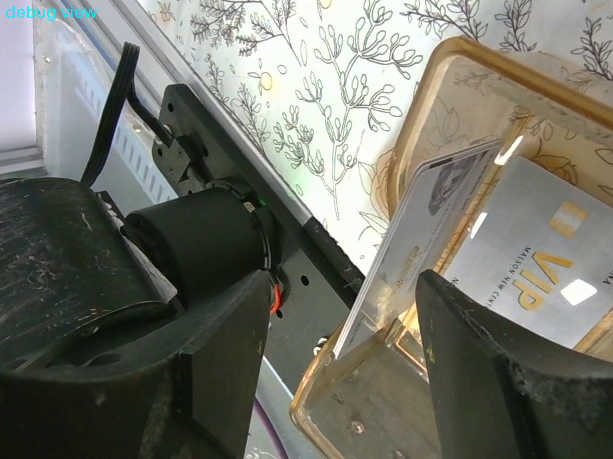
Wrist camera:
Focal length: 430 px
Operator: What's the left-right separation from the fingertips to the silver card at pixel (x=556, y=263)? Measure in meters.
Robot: right by 0.08
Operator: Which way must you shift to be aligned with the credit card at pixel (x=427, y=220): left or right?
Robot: right
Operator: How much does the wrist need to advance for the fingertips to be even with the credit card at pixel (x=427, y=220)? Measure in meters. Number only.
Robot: 0.01
